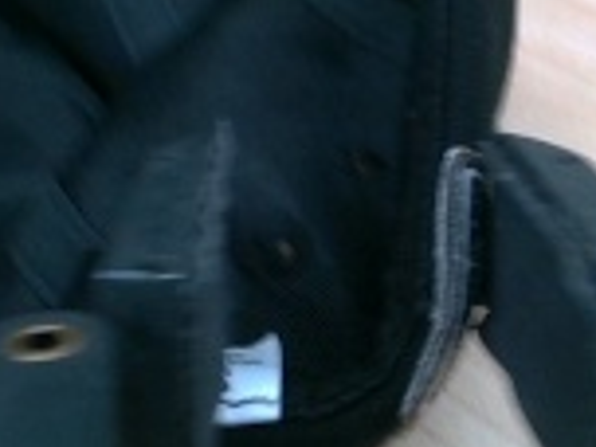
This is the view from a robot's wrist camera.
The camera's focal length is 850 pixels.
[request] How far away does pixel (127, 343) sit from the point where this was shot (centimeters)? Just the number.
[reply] 8
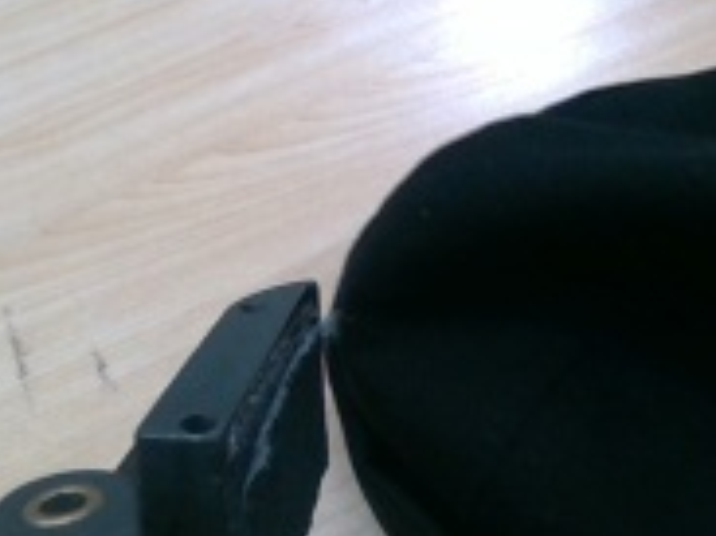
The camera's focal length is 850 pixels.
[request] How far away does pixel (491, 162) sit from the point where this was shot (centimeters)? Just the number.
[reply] 15
